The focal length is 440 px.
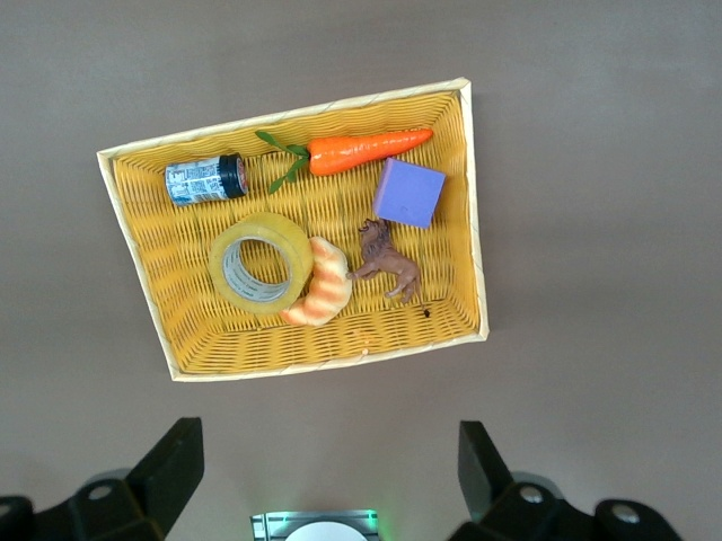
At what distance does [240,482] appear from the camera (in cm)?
65.1

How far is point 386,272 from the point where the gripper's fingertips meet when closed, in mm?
369

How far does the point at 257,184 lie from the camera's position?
1.704ft

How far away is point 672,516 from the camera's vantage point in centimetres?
68.0

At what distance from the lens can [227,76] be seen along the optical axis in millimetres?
489

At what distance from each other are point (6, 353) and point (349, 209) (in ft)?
1.65

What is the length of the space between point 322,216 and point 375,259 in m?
0.09

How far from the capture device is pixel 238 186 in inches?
18.82

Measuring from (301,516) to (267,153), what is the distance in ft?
1.78

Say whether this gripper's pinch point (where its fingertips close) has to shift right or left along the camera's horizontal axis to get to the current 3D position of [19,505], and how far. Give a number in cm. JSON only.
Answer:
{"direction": "left", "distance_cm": 8.0}

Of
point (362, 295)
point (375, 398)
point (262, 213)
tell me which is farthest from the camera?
point (375, 398)

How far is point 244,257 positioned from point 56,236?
0.768ft

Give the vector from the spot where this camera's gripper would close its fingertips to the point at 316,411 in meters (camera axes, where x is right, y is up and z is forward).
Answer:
(-0.056, -0.138, 0.452)

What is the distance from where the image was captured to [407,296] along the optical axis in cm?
54.5

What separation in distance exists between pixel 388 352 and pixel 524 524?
430 millimetres

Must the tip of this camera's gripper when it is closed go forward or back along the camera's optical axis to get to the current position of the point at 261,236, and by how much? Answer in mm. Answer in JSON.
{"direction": "forward", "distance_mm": 310}

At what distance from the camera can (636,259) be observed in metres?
0.56

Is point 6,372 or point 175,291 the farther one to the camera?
point 6,372

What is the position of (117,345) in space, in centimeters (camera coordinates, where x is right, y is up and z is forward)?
(-33.0, -9.8, 58.2)

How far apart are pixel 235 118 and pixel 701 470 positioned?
828 mm

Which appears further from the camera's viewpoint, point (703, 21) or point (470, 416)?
point (470, 416)

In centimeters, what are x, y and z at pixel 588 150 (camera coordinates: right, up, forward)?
(26.8, 14.6, 51.8)

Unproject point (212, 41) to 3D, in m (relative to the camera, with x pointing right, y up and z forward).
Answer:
(-0.167, 0.255, 0.478)

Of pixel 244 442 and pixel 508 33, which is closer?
pixel 508 33

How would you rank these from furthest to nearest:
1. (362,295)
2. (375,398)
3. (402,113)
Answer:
(375,398), (362,295), (402,113)

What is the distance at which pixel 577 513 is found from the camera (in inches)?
4.13

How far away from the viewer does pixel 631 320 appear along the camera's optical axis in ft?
1.91
